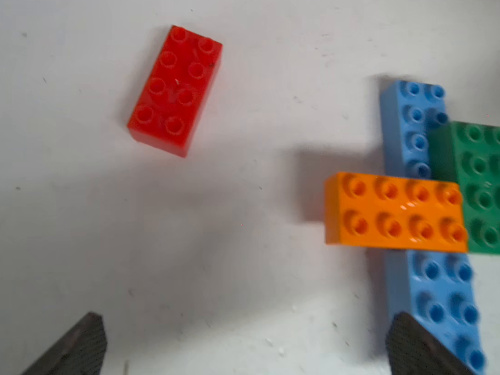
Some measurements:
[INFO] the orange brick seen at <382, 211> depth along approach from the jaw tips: 2.2 inches.
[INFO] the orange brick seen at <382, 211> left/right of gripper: Right.
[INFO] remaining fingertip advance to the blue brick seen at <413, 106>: 4.4 inches.
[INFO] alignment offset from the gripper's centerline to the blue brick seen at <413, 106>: Right 3.9 inches, then up 1.1 inches.
